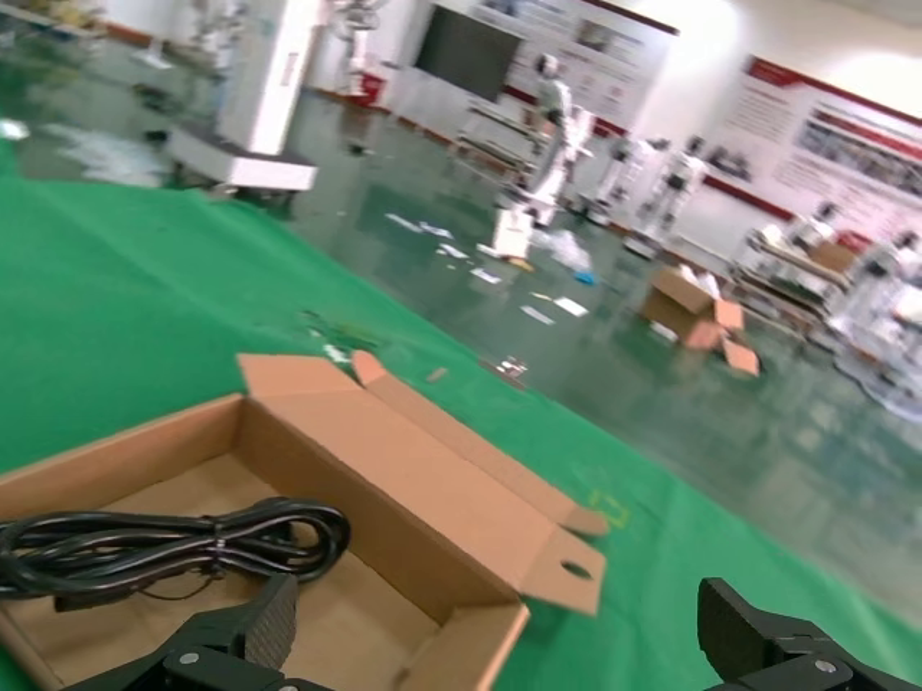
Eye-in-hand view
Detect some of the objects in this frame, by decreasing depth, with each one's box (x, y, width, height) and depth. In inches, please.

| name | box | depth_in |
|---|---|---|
| black display screen | [413, 6, 109, 95] | 214.1 |
| white robot | [579, 134, 91, 92] | 211.1 |
| white wall poster | [471, 0, 208, 130] | 207.2 |
| white robot | [638, 137, 71, 101] | 204.4 |
| white robot | [493, 55, 102, 206] | 202.0 |
| white wall poster | [707, 58, 215, 182] | 193.4 |
| white robot | [828, 230, 93, 104] | 179.7 |
| open cardboard box | [640, 268, 119, 106] | 145.3 |
| open cardboard box | [0, 354, 605, 337] | 14.2 |
| black coiled cable | [0, 498, 350, 111] | 9.1 |

